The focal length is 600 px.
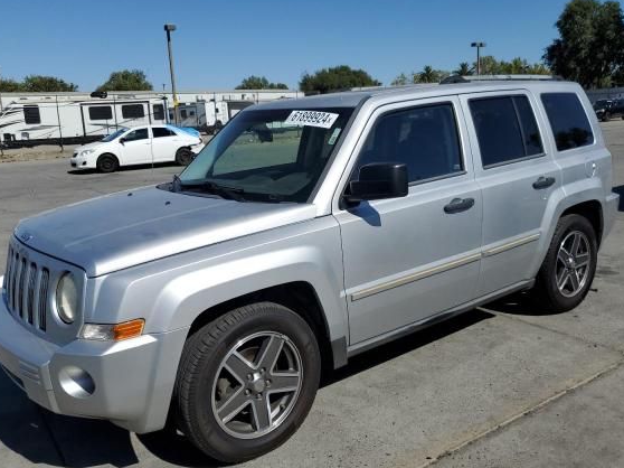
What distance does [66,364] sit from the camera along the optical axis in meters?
2.62

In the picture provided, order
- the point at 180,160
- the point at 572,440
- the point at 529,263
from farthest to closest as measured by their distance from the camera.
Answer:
the point at 180,160 → the point at 529,263 → the point at 572,440

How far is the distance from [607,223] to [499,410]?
2458 millimetres

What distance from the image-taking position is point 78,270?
8.78 feet

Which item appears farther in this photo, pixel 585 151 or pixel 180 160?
pixel 180 160

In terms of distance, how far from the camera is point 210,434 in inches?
113

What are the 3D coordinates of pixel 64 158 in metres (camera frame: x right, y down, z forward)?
(-12.00, -3.66, 28.86)

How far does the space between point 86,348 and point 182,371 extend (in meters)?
0.44

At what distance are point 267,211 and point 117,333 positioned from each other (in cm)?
99

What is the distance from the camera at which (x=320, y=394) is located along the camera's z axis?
148 inches

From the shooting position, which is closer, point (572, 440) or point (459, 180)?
point (572, 440)

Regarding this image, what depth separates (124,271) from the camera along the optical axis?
2642 millimetres

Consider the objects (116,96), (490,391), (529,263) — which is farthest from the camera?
(116,96)

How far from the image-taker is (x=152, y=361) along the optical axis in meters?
2.63

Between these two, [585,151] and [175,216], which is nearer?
[175,216]

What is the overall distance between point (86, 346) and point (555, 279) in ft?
11.8

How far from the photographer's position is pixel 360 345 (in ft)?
11.4

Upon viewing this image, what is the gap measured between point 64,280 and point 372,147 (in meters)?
1.83

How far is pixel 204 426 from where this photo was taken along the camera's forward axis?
2835 mm

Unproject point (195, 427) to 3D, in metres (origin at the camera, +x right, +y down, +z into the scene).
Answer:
(-0.55, 0.91, 2.82)

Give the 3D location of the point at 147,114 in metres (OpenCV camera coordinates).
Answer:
(-9.81, -7.08, 35.48)

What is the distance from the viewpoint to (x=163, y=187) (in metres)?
4.17

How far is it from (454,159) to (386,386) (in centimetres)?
153
